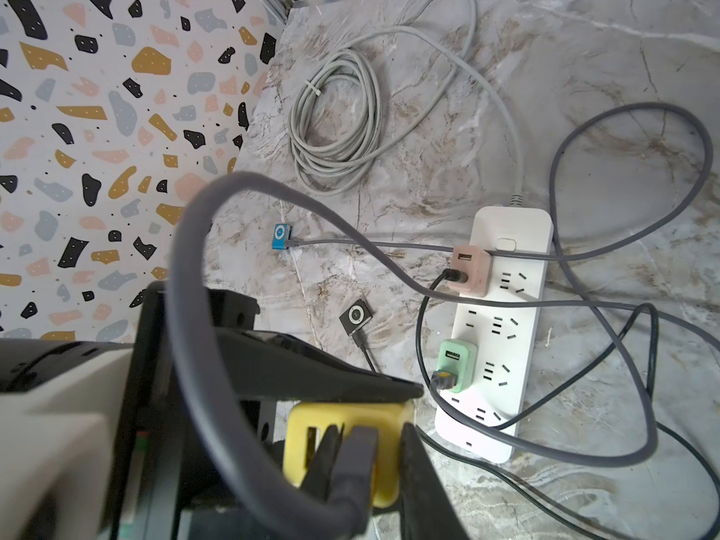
How much is the distance from the white power strip at (x=501, y=336) to the yellow charger at (x=342, y=416) in inches? -> 9.4 inches
Which is closer to where the photo was taken from, the yellow charger at (x=342, y=416) or the white power strip at (x=501, y=336)? -> The yellow charger
Give me the depth of the spot at (x=523, y=434). (Unit: inches) -> 11.4 inches
